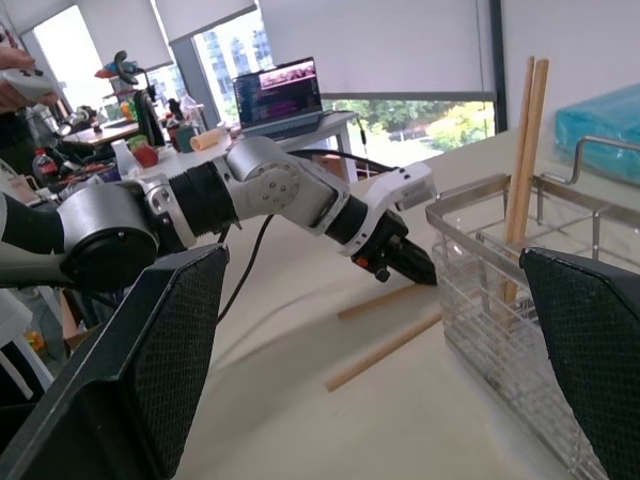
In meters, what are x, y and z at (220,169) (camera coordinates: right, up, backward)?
(-0.084, 0.060, -0.353)

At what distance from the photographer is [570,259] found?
8.8cm

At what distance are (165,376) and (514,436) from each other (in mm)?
291

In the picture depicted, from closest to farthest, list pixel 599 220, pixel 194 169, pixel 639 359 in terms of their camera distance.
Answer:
pixel 639 359 → pixel 599 220 → pixel 194 169

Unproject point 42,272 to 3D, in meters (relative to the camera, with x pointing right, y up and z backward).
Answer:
(-0.206, -0.024, -0.306)

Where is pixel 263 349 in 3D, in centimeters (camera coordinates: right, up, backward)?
(-5.7, -10.9, -42.1)

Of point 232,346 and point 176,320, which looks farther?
point 232,346

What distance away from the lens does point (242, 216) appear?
1.197 feet

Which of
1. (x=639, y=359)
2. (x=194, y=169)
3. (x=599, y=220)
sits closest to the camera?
(x=639, y=359)

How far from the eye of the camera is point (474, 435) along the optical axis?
11.67 inches

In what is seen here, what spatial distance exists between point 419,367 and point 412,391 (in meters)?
0.026

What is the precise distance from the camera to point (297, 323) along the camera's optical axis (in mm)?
446

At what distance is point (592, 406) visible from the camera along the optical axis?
0.251ft

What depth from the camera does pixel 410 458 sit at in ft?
0.954

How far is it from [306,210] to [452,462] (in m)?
0.229

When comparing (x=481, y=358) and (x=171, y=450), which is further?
(x=481, y=358)

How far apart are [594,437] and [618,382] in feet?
0.046

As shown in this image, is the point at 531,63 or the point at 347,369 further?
the point at 347,369

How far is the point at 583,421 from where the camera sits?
8.0 centimetres

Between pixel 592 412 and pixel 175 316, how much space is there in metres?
0.076

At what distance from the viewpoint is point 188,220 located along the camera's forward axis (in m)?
0.345

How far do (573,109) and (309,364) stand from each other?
56.9 cm

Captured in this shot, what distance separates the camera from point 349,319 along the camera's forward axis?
434mm
